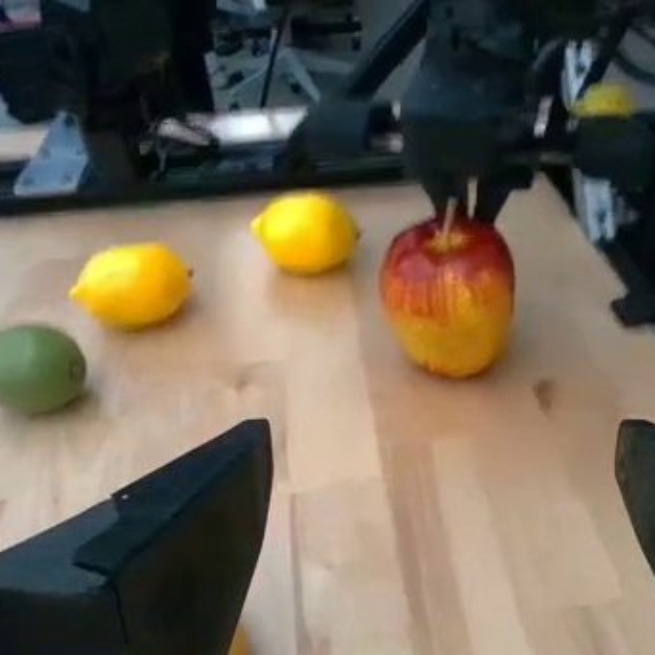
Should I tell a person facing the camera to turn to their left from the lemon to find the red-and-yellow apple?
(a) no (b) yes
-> b
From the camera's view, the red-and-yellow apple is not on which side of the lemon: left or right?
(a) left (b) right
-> a
